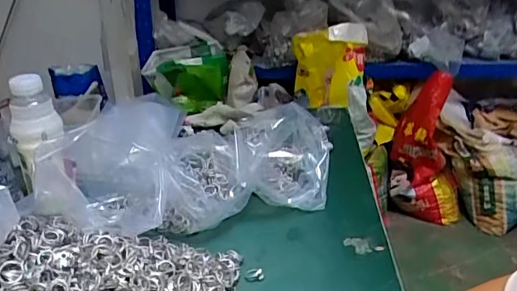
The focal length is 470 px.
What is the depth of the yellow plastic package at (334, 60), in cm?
182.9
